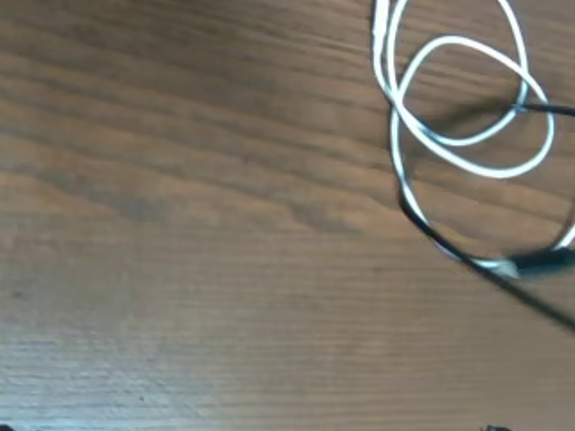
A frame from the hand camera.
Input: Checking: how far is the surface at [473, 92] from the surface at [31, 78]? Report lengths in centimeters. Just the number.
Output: 22.0
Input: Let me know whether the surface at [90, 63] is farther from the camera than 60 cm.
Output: no
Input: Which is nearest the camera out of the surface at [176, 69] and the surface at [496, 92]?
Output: surface at [176, 69]
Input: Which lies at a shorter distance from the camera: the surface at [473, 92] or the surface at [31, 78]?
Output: surface at [31, 78]
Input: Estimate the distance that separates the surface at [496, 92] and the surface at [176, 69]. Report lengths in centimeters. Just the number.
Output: 17.4
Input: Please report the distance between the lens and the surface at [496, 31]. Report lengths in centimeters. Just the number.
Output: 32.9
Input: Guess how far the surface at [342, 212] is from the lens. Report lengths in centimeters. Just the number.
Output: 28.7
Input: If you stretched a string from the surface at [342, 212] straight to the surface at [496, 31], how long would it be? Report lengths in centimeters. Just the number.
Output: 13.7
